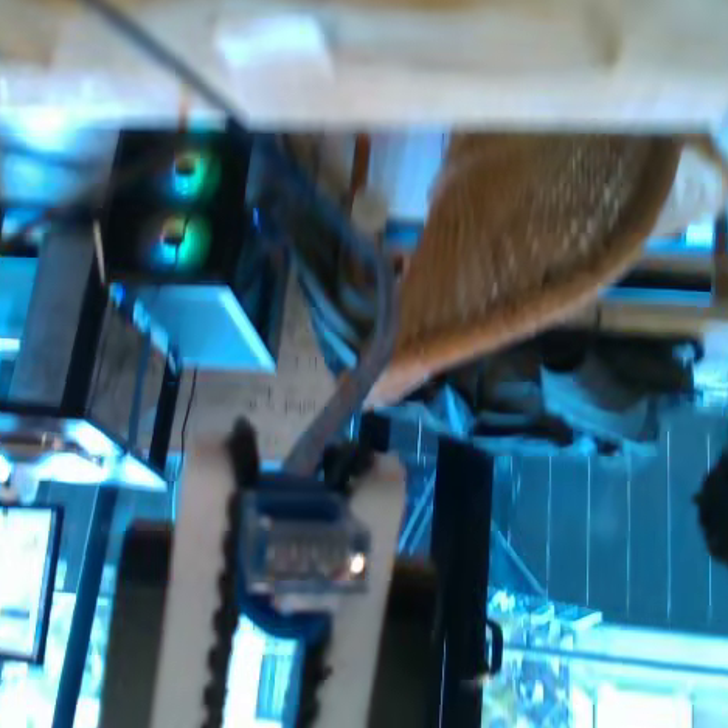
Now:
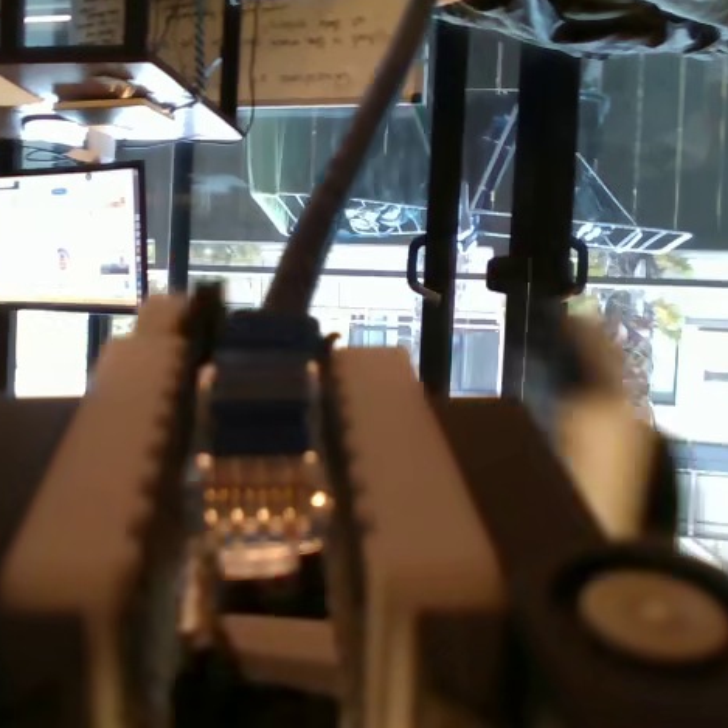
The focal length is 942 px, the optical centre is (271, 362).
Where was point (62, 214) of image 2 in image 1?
out of view
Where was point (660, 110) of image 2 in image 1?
[569, 492]
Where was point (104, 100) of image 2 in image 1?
[34, 445]
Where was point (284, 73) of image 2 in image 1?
[216, 429]
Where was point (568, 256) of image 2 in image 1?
[484, 637]
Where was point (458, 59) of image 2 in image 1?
[381, 426]
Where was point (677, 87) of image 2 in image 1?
[584, 472]
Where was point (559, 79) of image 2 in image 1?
[474, 460]
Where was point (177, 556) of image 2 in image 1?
on the gripper
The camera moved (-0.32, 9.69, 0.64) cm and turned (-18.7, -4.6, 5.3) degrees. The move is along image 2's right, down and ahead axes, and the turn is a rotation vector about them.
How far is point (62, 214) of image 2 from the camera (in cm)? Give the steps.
Same point in image 1: out of view, so can't triangulate
Depth by eye ≈ 207.5 cm
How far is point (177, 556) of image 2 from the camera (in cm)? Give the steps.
Same point in image 1: it moves with the camera, so can't triangulate
Depth by eye ≈ 7.8 cm
